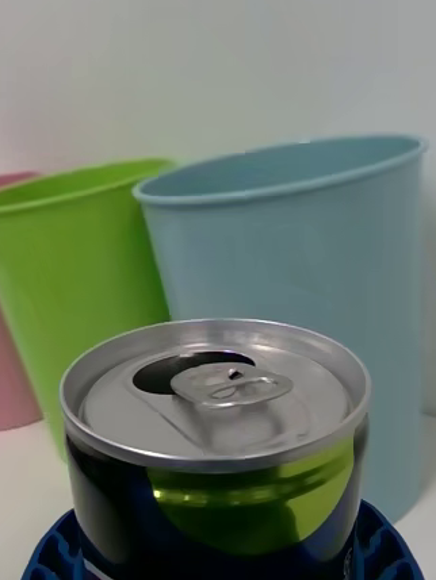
The estimated depth of the surface at [427, 211] from the camera is 0.364 m.
The estimated distance from the surface at [61, 35] to the light blue bin seen at [305, 300] is 0.366 m.
The distance of the surface at [85, 223] from the surface at [232, 189] is about 0.105 m.
The depth at the light blue bin seen at [305, 300] is 0.255 m.
Relative to the surface at [324, 334], the surface at [85, 223] is further back by 0.077 m.
From the surface at [324, 334] to the surface at [427, 211] it is 0.155 m.
